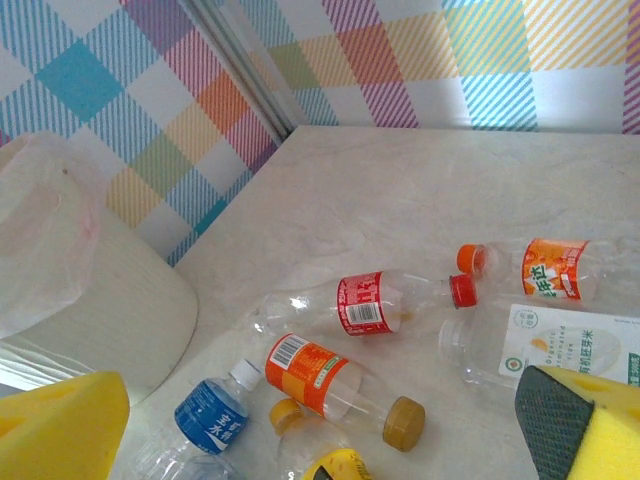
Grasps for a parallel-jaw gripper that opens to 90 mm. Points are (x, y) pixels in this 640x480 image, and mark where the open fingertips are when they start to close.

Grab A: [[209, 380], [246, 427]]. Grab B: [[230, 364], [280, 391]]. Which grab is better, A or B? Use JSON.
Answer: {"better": "A", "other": "off_balance"}

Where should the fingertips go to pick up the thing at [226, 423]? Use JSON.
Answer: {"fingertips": [[217, 376], [229, 447]]}

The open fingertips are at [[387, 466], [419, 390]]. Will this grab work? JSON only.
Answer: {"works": true}

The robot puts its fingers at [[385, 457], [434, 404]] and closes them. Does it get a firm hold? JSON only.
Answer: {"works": true}

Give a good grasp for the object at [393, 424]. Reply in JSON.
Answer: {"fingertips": [[389, 466], [427, 394]]}

